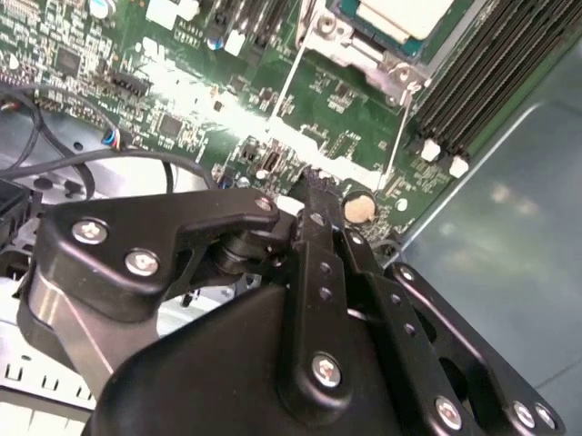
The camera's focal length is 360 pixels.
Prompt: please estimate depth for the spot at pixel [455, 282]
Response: Maybe 25.4 centimeters.

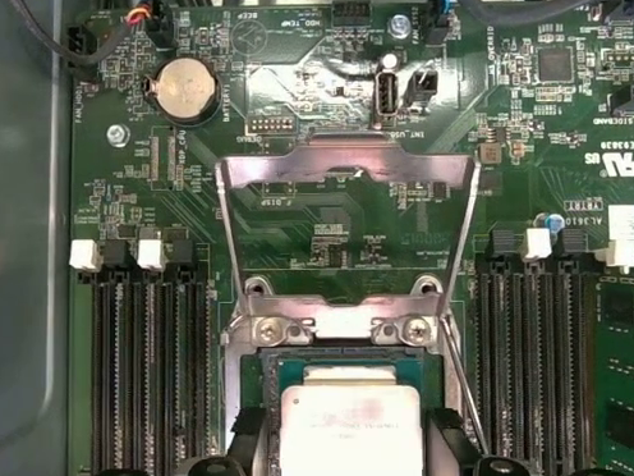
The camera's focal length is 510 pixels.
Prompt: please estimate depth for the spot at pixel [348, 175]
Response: Maybe 16.7 centimeters.

